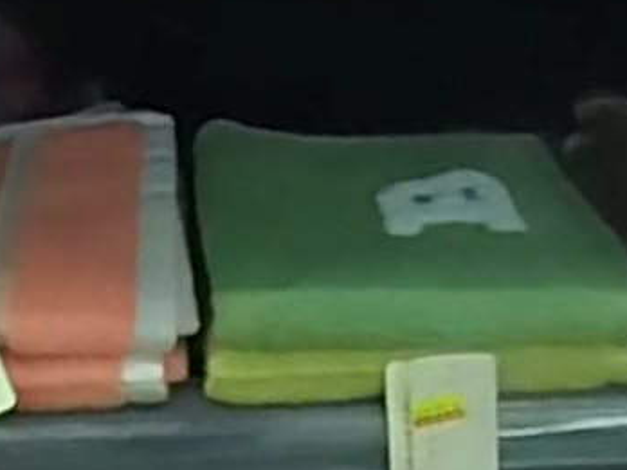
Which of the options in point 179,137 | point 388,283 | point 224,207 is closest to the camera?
point 388,283

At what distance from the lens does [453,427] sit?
53.8 cm

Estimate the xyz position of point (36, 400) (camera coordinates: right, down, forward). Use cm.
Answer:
(-11.2, 6.7, 52.3)

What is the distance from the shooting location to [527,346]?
531mm

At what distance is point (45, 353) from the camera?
0.52 metres

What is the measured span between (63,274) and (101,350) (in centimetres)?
3.7

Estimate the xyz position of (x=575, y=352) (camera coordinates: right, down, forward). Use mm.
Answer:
(109, 48, 537)

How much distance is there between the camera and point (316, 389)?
21.33 inches

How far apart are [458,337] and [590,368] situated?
64mm

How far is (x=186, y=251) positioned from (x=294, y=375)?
0.07m

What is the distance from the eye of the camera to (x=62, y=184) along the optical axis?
586mm

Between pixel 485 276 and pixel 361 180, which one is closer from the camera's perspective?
pixel 485 276

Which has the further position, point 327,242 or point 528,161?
point 528,161

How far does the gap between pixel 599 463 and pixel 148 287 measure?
0.21 meters

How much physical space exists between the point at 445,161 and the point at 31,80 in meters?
0.27

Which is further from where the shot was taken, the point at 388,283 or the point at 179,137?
the point at 179,137

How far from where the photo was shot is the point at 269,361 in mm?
535

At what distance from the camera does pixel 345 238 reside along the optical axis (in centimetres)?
55.3

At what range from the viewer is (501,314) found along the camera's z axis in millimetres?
520

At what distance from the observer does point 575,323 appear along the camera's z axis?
53.1 centimetres

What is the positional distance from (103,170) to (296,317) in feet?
0.46

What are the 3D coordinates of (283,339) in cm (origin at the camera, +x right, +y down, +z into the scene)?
(-1.2, 4.2, 51.7)

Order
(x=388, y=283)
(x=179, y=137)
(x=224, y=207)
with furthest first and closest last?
1. (x=179, y=137)
2. (x=224, y=207)
3. (x=388, y=283)
